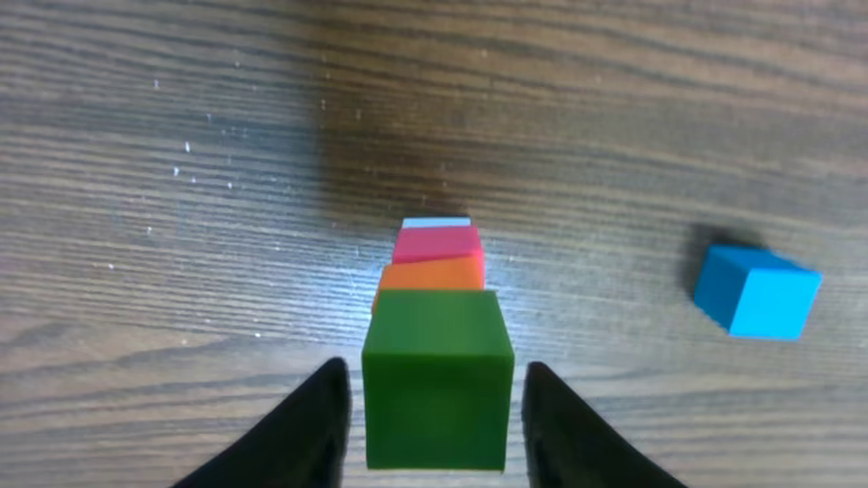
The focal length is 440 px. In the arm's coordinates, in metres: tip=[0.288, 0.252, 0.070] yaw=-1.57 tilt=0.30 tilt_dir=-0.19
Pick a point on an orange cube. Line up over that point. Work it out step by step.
Orange cube: at (431, 275)
Where the gripper would land: (436, 380)
Gap right in the picture ≈ -0.001 m
Gap up in the picture ≈ 0.018 m
Picture right, in the arm's axes = (cos(yaw), sin(yaw)) = (cos(-1.57), sin(-1.57)) = (0.001, -1.000)
Picture up, in the arm's axes = (-sin(yaw), cos(yaw)) = (1.000, 0.001)
Move = gap right × picture right + gap up × picture up = -0.001 × (0.001, -1.000) + 0.018 × (1.000, 0.001) = (0.018, 0.001) m
New position = tip + move = (0.288, 0.252) + (0.018, 0.001) = (0.306, 0.253) m
Distance to move = √(0.018² + 0.001²) = 0.018 m
Lined up before the move (within 0.02 m)? 0.018 < 0.02, so yes
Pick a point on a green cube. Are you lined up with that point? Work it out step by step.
Green cube: at (437, 399)
Where the gripper would land: (436, 380)
Gap right in the picture ≈ 0.000 m
Gap up in the picture ≈ 0.006 m (as if seen from straight overhead; perspective puts the point's pixel below the landing spot)
Picture right, in the arm's axes = (cos(yaw), sin(yaw)) = (cos(-1.57), sin(-1.57)) = (0.001, -1.000)
Picture up, in the arm's axes = (-sin(yaw), cos(yaw)) = (1.000, 0.001)
Move = gap right × picture right + gap up × picture up = 0.000 × (0.001, -1.000) + 0.006 × (1.000, 0.001) = (0.006, 0.000) m
New position = tip + move = (0.288, 0.252) + (0.006, 0.000) = (0.294, 0.252) m
Distance to move = √(0.006² + 0.000²) = 0.006 m
Lined up (within 0.02 m)? 0.006 < 0.02, so yes
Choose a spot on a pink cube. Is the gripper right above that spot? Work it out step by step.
Pink cube: at (437, 244)
Where the gripper would land: (436, 380)
Gap right in the picture ≈ 0.000 m
Gap up in the picture ≈ 0.020 m
Picture right, in the arm's axes = (cos(yaw), sin(yaw)) = (cos(-1.57), sin(-1.57)) = (0.001, -1.000)
Picture up, in the arm's axes = (-sin(yaw), cos(yaw)) = (1.000, 0.001)
Move = gap right × picture right + gap up × picture up = 0.000 × (0.001, -1.000) + 0.020 × (1.000, 0.001) = (0.020, 0.000) m
New position = tip + move = (0.288, 0.252) + (0.020, 0.000) = (0.308, 0.252) m
Distance to move = √(0.020² + 0.000²) = 0.02000 m
Lined up (within 0.02 m)? 0.02000 ≥ 0.02, so no
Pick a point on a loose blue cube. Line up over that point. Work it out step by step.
Loose blue cube: at (758, 290)
Where the gripper would land: (436, 380)
Gap right in the picture ≈ 0.113 m
Gap up in the picture ≈ -0.007 m (as if seen from straight overhead; perspective puts the point's pixel above the landing spot)
Picture right, in the arm's axes = (cos(yaw), sin(yaw)) = (cos(-1.57), sin(-1.57)) = (0.001, -1.000)
Picture up, in the arm's axes = (-sin(yaw), cos(yaw)) = (1.000, 0.001)
Move = gap right × picture right + gap up × picture up = 0.113 × (0.001, -1.000) + (-0.007) × (1.000, 0.001) = (-0.007, -0.113) m
New position = tip + move = (0.288, 0.252) + (-0.007, -0.113) = (0.281, 0.139) m
Distance to move = √((-0.007)² + (-0.113)²) = 0.113 m
Lined up before the move (within 0.02 m)? 0.113 ≥ 0.02, so no
